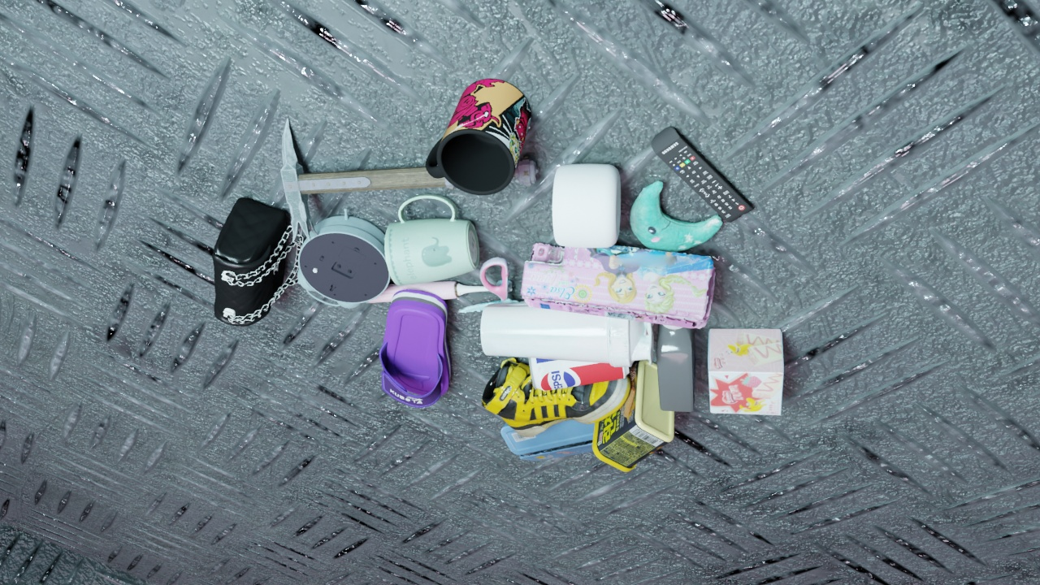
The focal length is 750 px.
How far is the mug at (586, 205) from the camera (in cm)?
84.9
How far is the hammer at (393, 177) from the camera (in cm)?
88.8
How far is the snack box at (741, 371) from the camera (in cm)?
100.3
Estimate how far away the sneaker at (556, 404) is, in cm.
110.7
